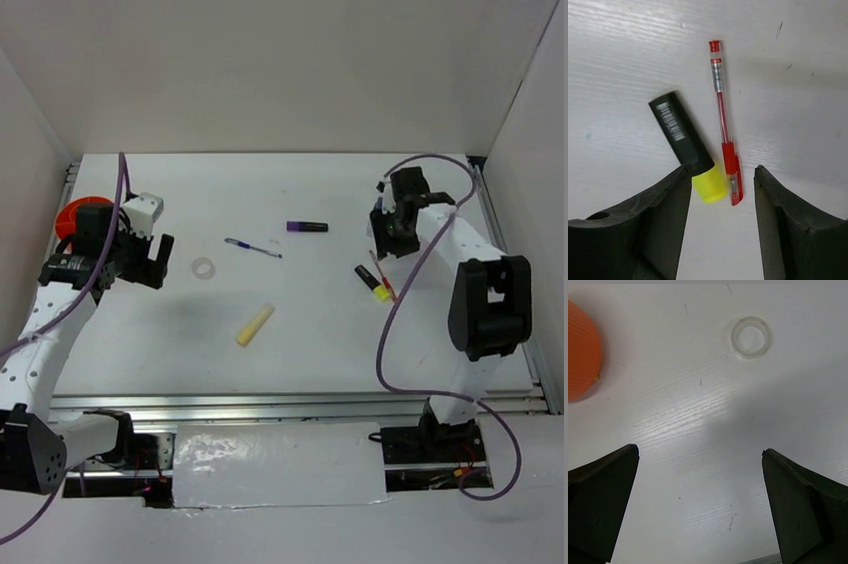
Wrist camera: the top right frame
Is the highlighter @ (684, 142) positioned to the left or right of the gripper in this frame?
Left

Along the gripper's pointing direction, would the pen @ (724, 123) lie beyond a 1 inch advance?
Yes

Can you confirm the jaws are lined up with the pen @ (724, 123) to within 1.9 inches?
Yes

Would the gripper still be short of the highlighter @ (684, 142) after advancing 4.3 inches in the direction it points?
No

